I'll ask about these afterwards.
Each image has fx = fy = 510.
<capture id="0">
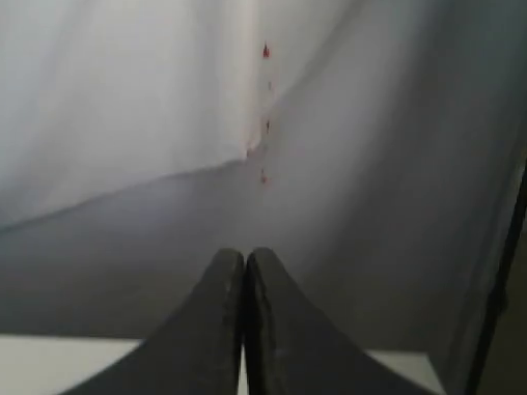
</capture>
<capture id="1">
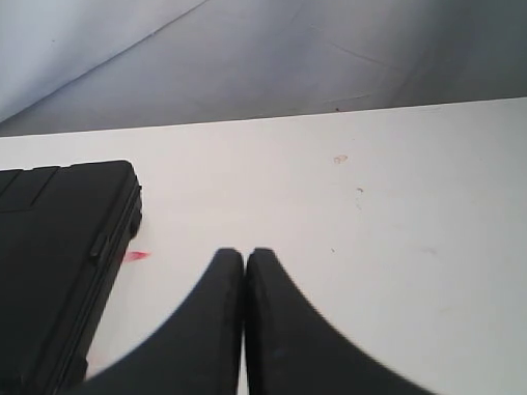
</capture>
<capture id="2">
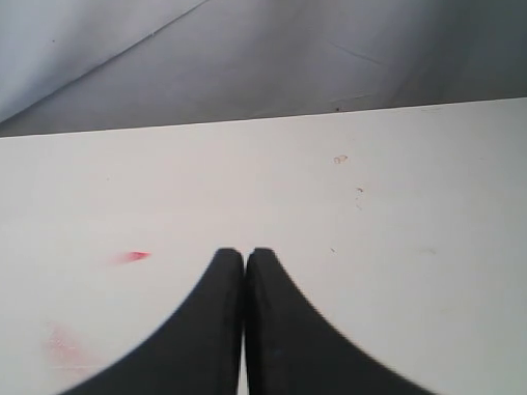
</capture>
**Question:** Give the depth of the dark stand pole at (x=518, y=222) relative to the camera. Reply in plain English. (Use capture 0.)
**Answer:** Maybe 100.1 cm.

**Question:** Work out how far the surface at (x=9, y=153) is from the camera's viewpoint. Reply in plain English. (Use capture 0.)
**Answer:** Looks like 93.1 cm.

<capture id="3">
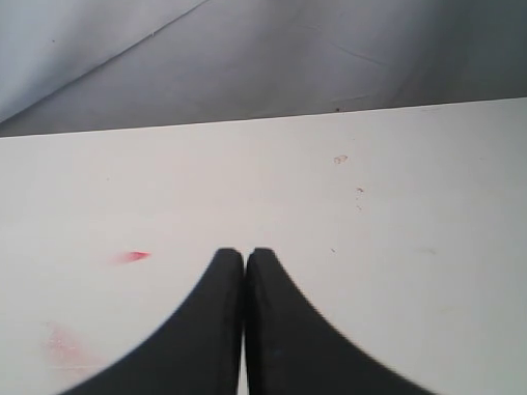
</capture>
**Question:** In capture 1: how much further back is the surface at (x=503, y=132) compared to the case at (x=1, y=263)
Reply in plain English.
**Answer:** It's 24.7 cm farther away.

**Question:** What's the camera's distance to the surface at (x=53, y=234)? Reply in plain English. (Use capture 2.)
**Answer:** 52.4 cm, roughly.

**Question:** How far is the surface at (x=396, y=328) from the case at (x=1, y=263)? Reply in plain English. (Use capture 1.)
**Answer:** My estimate is 29.8 cm.

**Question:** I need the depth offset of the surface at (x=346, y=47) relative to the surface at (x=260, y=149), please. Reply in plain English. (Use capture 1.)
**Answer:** My estimate is 33.9 cm.

